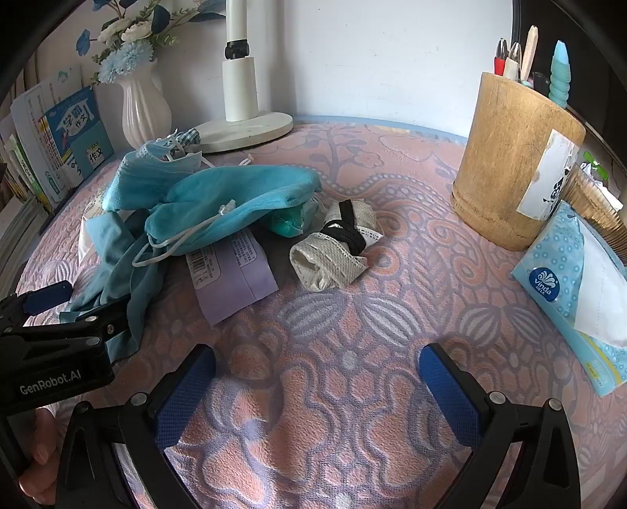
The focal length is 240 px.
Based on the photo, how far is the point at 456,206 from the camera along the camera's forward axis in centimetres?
17.1

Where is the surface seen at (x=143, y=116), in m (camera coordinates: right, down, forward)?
(-0.279, -0.261, 0.252)

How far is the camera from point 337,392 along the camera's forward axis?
9.7 centimetres

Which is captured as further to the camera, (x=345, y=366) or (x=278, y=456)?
(x=345, y=366)

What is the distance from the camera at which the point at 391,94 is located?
299 millimetres

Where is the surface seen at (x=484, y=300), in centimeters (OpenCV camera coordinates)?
(10.4, 1.5, 12.1)

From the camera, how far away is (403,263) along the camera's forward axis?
13.9 centimetres

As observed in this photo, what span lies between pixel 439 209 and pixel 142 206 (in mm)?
226

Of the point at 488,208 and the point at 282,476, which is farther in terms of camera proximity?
the point at 488,208

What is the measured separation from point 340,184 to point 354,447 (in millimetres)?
183

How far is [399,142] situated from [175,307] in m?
0.285

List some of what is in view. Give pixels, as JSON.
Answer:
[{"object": "tissue pack", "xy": [564, 282]}, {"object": "wooden pen holder", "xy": [513, 168]}, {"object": "rolled white lace strip", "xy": [337, 247]}]

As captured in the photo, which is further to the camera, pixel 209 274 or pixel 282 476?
pixel 209 274

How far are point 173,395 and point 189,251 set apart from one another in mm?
76

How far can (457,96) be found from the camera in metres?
0.270

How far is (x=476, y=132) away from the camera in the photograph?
0.124 metres

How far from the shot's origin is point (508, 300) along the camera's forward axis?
120 millimetres

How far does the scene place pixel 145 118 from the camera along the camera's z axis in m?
0.257
